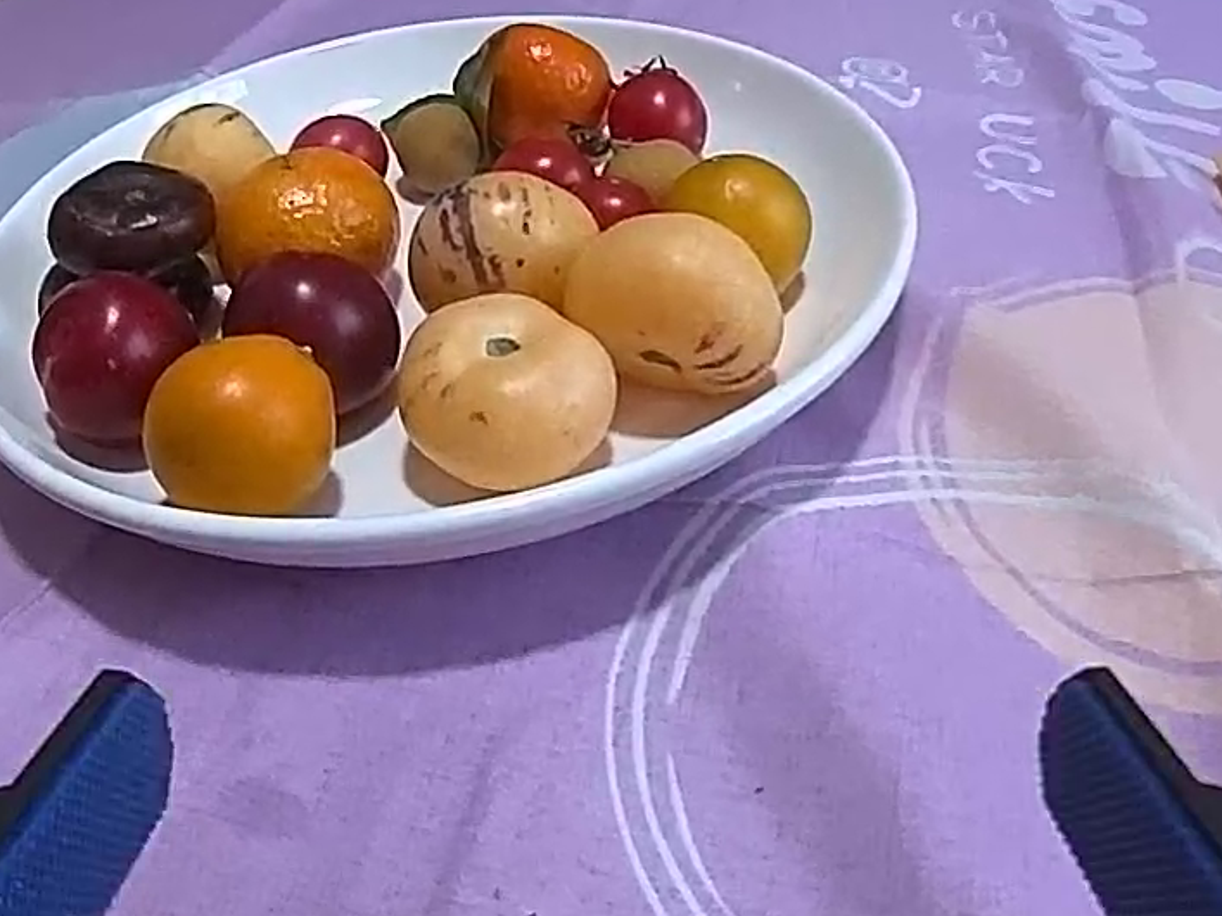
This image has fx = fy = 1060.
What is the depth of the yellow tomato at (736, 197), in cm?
25.4
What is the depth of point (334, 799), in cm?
17.4
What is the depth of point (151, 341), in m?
0.22
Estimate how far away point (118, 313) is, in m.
0.22
